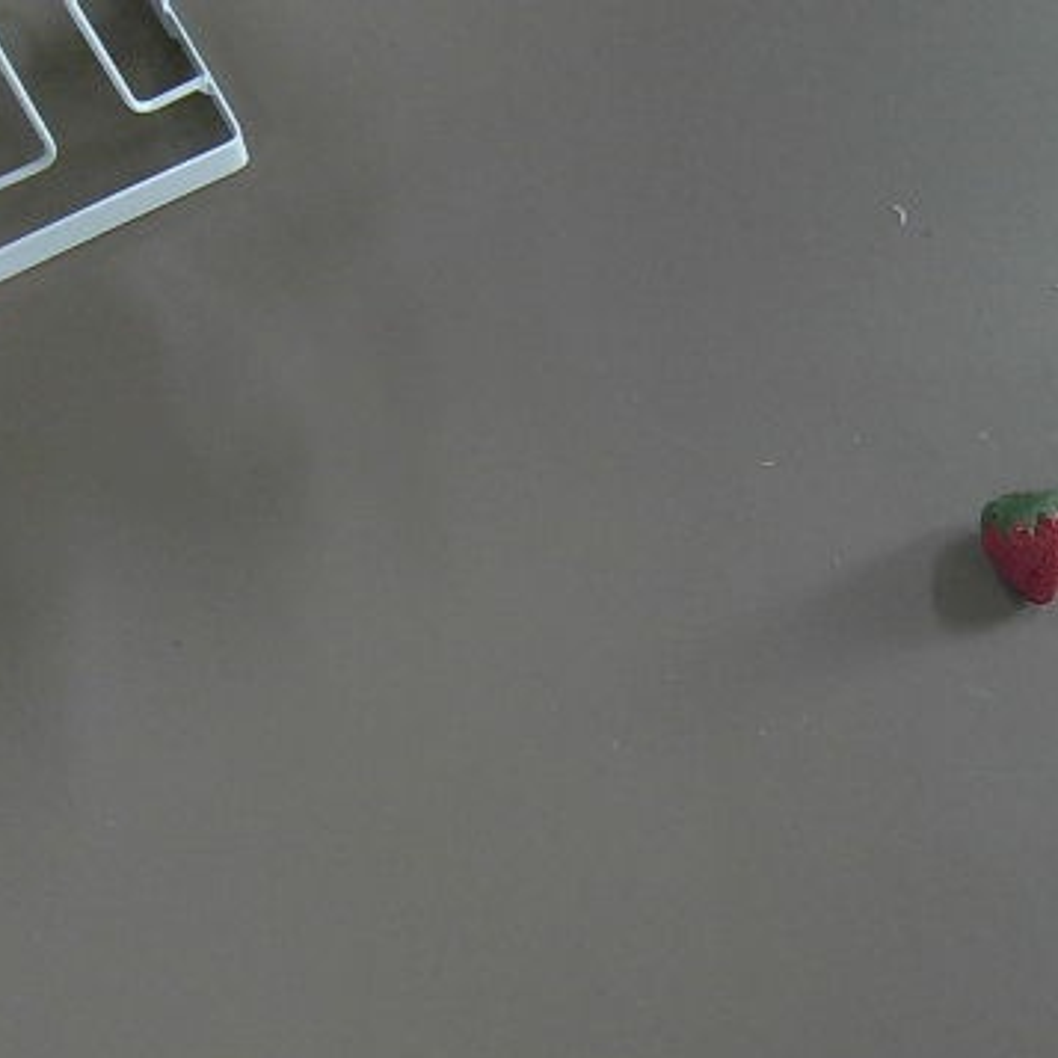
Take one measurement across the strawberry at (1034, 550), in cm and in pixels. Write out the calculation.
Actual size ≈ 3.7 cm
Edges: (1034, 490), (1034, 606)
Size in the image = 606 - 490 = 116 px
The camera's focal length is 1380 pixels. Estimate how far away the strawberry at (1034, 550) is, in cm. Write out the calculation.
Distance from the camera = focal length · actual size / size in the image = 1380 · 3.7 / 116 = 44.0 cm
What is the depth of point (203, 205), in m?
0.46
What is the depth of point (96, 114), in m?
0.46
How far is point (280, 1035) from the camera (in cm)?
41.2
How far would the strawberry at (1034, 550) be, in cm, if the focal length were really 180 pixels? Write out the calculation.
Distance from the camera = focal length · actual size / size in the image = 180 · 3.7 / 116 = 5.7 cm
